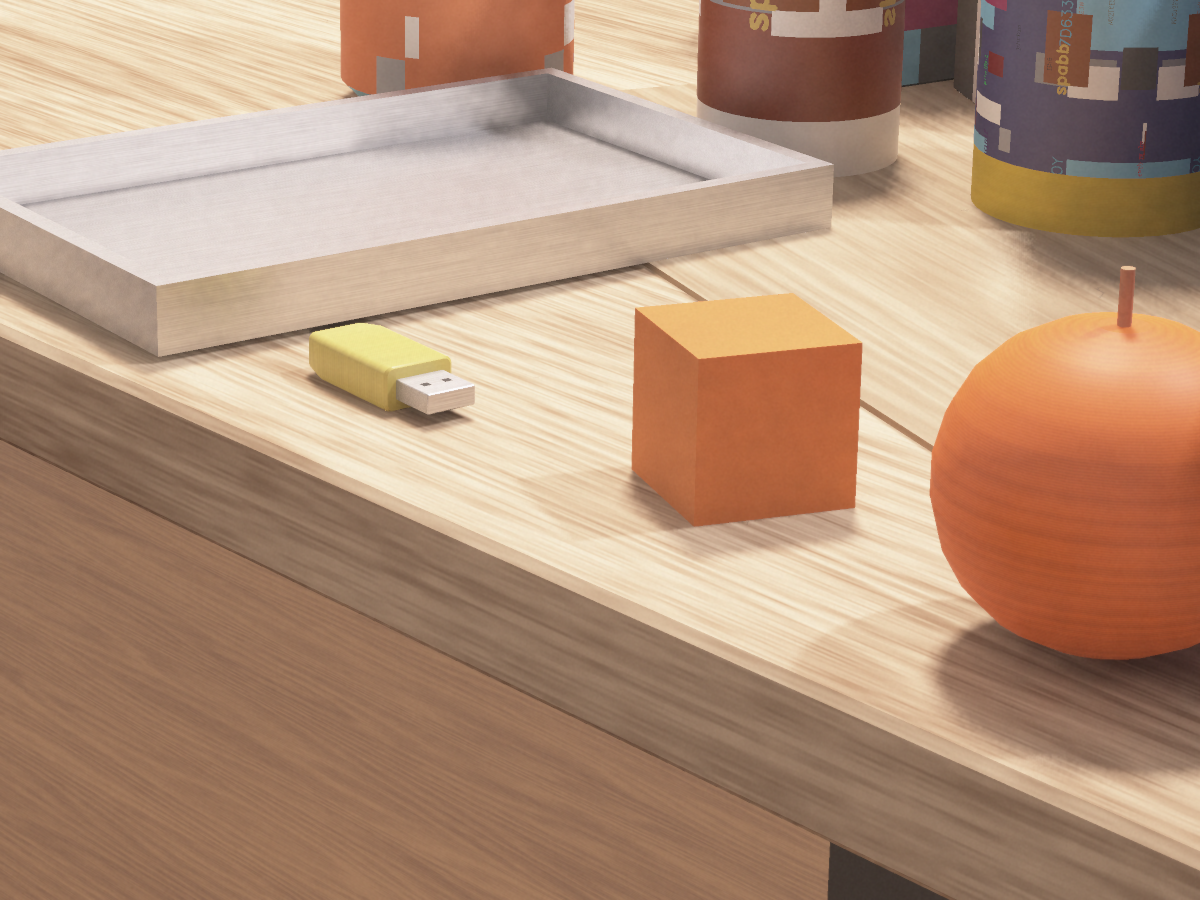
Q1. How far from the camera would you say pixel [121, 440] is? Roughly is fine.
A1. 73 cm

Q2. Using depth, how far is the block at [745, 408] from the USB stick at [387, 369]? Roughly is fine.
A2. 9 cm

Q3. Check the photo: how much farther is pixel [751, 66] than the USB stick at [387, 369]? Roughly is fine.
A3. 17 cm

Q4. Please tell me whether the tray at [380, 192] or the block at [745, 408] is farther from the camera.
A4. the tray

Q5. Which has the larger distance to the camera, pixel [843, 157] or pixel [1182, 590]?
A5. pixel [843, 157]

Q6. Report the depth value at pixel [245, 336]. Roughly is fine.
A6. 75 cm

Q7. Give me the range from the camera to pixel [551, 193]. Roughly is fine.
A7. 86 cm

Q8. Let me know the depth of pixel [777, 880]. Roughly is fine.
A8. 209 cm

